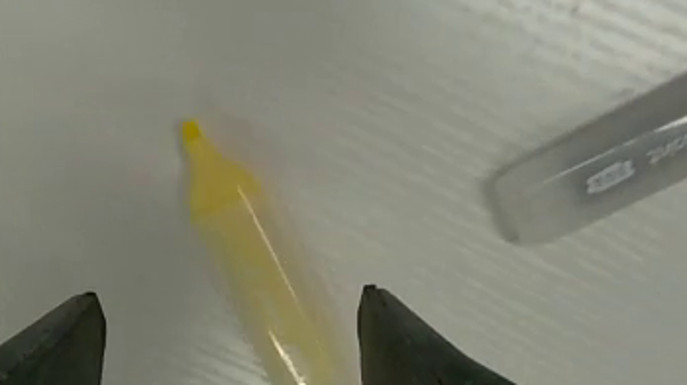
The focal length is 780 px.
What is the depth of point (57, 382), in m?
0.11
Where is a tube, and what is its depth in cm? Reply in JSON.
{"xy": [264, 279], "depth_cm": 23.0}
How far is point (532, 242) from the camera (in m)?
0.23
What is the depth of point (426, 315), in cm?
23.4
